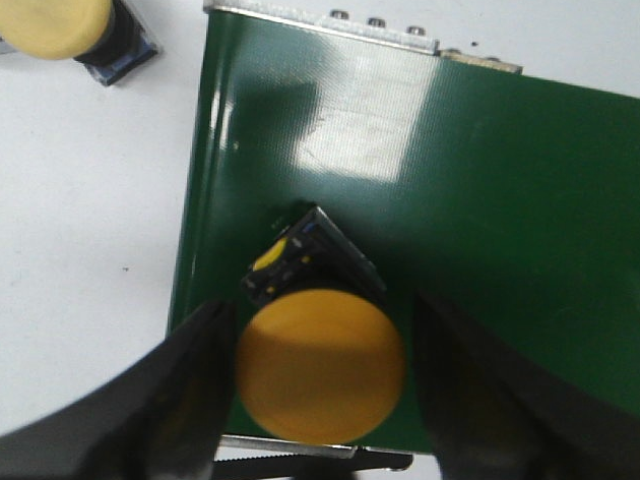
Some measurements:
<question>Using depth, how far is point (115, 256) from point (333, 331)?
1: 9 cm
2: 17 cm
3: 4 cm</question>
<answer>2</answer>
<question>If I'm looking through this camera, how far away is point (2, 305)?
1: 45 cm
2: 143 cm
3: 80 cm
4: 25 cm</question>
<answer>4</answer>
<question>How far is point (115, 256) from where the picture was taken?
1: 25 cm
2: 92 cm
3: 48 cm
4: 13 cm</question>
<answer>1</answer>
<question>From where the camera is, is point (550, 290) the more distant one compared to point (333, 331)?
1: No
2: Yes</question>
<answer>2</answer>
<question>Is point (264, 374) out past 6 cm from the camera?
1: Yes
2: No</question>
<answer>1</answer>
